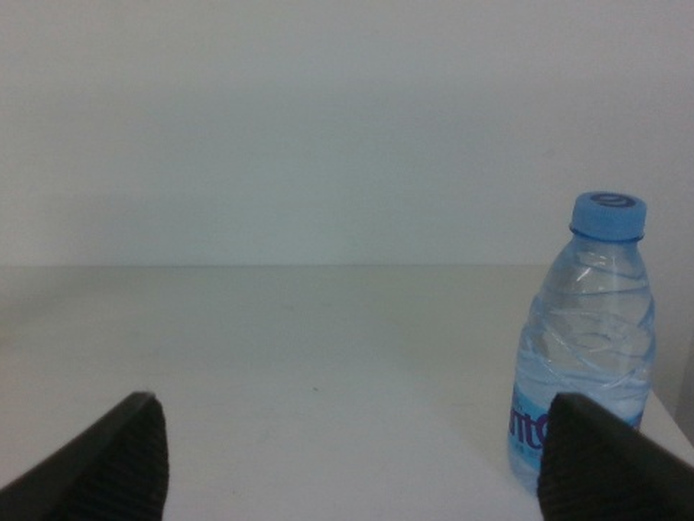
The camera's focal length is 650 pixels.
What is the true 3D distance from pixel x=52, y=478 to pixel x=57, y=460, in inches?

Close to 0.2 inches.

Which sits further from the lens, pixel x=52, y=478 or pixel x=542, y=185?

Pixel x=542, y=185, I'd say.

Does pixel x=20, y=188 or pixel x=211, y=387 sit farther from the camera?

Probably pixel x=20, y=188.

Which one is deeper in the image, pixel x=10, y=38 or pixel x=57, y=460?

It would be pixel x=10, y=38.

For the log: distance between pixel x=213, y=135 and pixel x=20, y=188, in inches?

Close to 7.8 inches.

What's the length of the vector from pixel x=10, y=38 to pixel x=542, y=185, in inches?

It comes to 19.7 inches.

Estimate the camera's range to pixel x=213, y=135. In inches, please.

23.7 inches, roughly.

